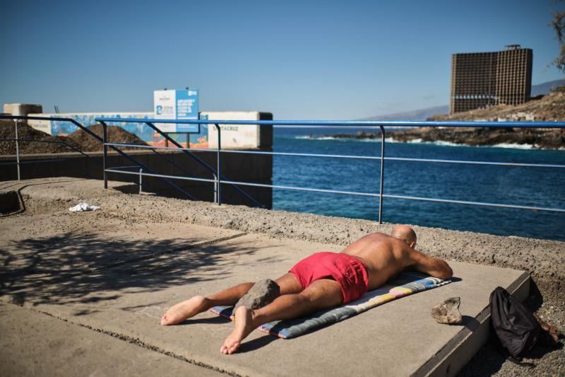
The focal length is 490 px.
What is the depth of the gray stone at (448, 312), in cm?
314.3
